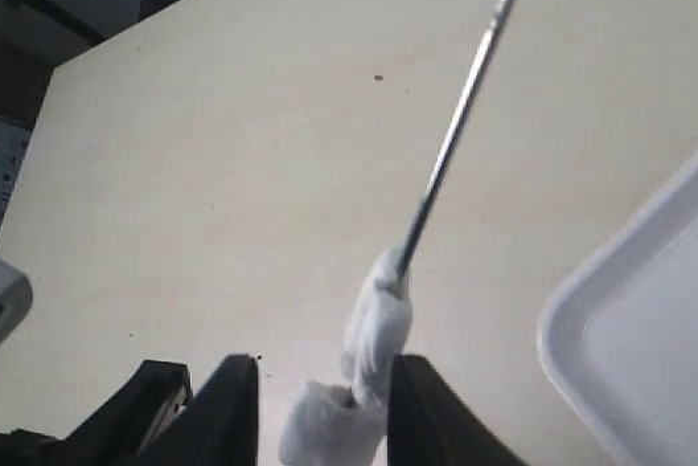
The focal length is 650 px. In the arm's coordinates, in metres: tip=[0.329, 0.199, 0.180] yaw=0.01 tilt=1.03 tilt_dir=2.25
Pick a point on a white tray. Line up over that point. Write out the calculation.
White tray: at (645, 334)
Going straight down, the gripper lands at: (686, 453)
Gap right in the image ~ -0.008 m
Gap up in the image ~ 0.047 m
Image right, in the arm's axes = (cos(yaw), sin(yaw)) = (cos(0.01), sin(0.01)) = (1.000, 0.010)
Image up, in the arm's axes = (-sin(yaw), cos(yaw)) = (-0.010, 1.000)
Move = gap right * image right + gap up * image up = -0.008 * (1.000, 0.010) + 0.047 * (-0.010, 1.000) = (-0.008, 0.047) m
New position = tip + move = (0.329, 0.199) + (-0.008, 0.047) = (0.321, 0.246) m
Length of the move = sqrt((-0.008)**2 + 0.047**2) = 0.048 m
Lined up to begin with (within 0.02 m)? 0.048 >= 0.02, so no
